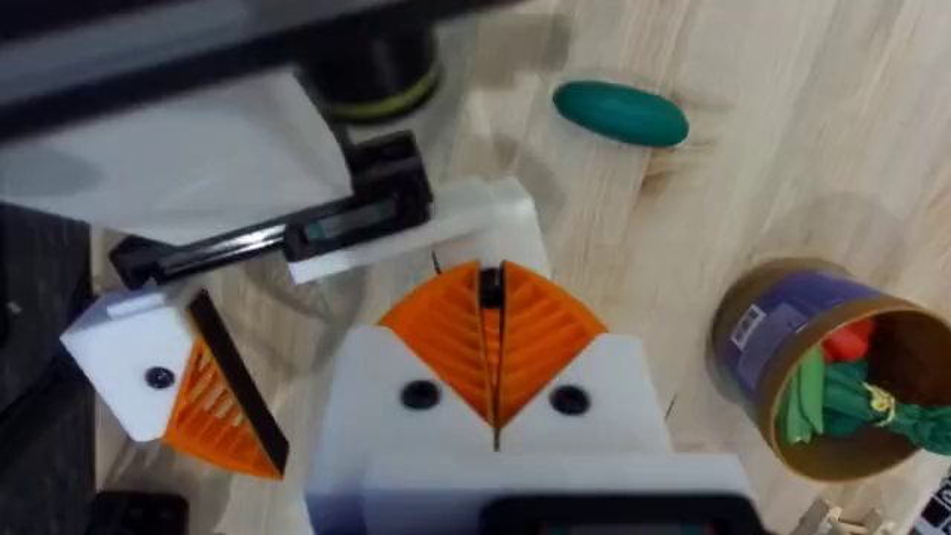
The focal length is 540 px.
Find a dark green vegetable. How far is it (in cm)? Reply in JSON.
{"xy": [620, 110], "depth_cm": 33.4}
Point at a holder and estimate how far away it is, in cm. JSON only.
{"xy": [483, 216], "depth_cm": 18.3}
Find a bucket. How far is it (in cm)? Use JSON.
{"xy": [758, 341], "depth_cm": 37.3}
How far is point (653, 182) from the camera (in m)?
0.39
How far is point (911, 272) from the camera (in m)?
0.44
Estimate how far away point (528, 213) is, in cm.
19.3
